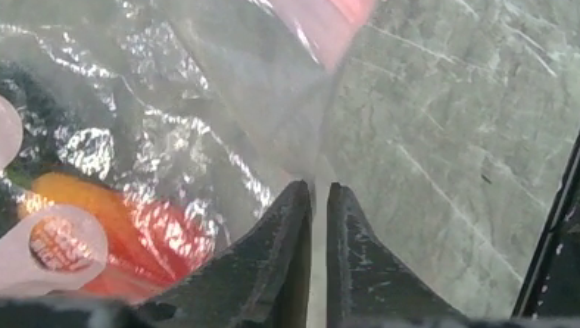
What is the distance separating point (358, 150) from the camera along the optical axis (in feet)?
1.077

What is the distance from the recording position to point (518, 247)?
31.6 centimetres

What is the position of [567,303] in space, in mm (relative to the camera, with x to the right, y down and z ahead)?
(138, 69, 308)

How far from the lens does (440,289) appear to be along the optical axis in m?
0.309

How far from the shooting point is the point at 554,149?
1.092 feet

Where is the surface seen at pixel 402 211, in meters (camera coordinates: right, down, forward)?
(0.057, 0.024, 0.320)

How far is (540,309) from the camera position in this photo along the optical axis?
1.007 ft

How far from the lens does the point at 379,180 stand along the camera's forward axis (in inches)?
12.77

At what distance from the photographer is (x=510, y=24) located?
0.354 metres

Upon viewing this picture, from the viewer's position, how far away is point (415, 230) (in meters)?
0.317

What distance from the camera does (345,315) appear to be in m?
0.076

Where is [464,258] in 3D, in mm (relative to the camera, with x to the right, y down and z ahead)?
(87, 47, 314)

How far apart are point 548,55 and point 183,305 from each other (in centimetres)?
32.3

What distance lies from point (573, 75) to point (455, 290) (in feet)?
0.468

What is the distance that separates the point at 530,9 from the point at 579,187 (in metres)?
0.109

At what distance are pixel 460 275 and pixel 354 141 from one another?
86 mm
